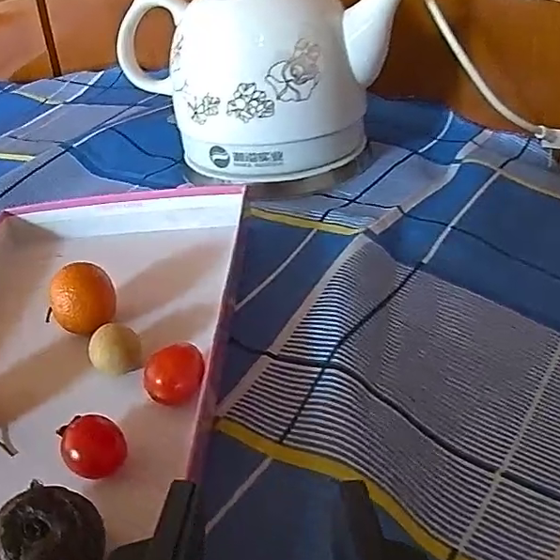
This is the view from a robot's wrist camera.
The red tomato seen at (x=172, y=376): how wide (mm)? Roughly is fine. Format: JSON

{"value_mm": 27}

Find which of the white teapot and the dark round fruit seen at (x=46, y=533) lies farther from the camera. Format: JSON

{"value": "white teapot"}

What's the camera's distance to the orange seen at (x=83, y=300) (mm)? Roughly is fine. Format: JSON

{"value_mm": 295}

